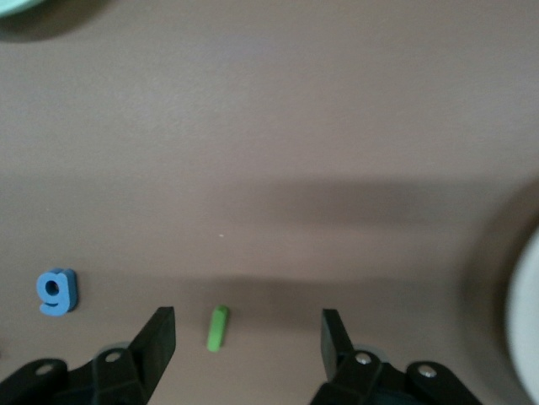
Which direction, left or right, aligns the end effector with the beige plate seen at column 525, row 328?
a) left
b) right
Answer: b
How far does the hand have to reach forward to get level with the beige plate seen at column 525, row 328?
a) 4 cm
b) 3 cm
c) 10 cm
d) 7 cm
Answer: b
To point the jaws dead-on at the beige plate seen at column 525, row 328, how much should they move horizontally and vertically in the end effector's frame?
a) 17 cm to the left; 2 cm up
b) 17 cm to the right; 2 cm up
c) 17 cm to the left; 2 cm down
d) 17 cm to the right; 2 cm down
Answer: d
